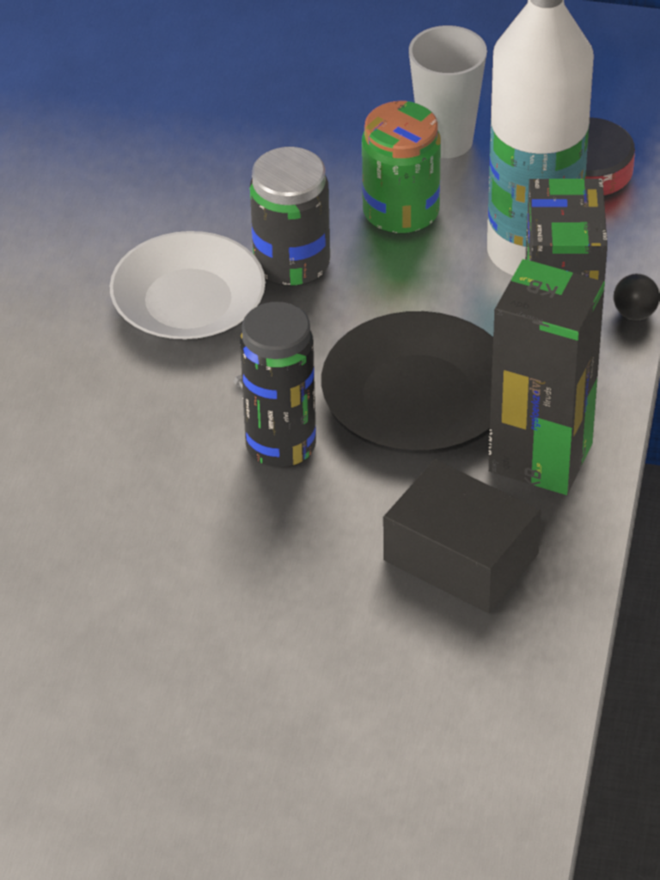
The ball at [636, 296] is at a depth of 8 feet.
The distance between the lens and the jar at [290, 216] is 8 feet.
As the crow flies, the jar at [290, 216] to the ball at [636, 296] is 1 foot.
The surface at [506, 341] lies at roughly 8 feet from the camera.
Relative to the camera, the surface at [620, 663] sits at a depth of 11 feet.
